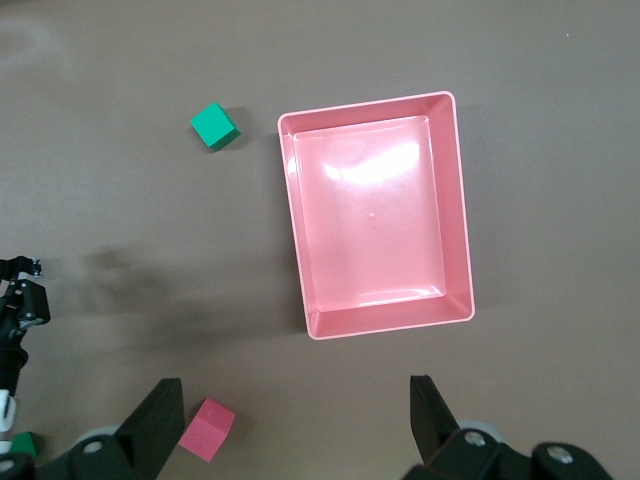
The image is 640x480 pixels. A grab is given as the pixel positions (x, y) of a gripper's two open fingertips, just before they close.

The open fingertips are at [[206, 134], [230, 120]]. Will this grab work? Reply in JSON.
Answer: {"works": false, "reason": "too_narrow"}

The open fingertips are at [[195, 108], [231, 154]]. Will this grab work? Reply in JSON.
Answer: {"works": true}

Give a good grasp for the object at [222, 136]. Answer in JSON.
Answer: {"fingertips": [[200, 141], [237, 114]]}

